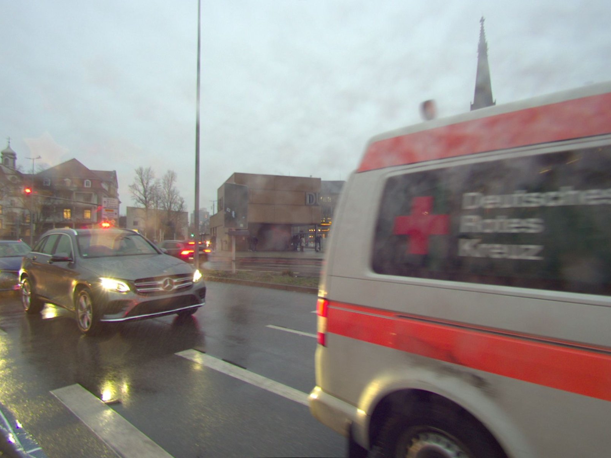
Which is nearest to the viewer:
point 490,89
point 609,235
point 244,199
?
point 609,235

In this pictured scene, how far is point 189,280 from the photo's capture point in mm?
6228

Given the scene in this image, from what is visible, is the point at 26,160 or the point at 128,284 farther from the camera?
the point at 26,160

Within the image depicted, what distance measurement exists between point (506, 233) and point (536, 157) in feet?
1.24

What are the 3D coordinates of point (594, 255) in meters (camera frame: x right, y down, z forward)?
(1.09, 0.10, 1.44)

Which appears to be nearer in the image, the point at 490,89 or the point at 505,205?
the point at 505,205

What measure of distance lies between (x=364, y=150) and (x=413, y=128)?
0.32 meters

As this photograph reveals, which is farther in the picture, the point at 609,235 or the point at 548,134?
the point at 548,134

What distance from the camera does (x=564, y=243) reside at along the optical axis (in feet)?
4.89

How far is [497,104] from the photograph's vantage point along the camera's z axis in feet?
5.92

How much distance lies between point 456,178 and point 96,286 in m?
5.55

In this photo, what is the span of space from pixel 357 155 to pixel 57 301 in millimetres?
6653

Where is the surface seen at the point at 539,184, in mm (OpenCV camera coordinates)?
(849, -157, 1387)

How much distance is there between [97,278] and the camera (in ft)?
18.1

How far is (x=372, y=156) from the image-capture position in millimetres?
2263

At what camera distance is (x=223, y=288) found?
423 inches

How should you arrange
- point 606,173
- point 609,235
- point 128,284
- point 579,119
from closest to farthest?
1. point 606,173
2. point 609,235
3. point 579,119
4. point 128,284

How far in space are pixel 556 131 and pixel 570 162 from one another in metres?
0.15

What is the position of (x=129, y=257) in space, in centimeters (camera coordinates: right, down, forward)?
(-301, 47, 650)

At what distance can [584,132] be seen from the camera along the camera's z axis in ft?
4.93

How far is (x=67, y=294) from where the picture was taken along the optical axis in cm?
615

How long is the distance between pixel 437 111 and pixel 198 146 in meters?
14.6

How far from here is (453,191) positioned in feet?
5.23
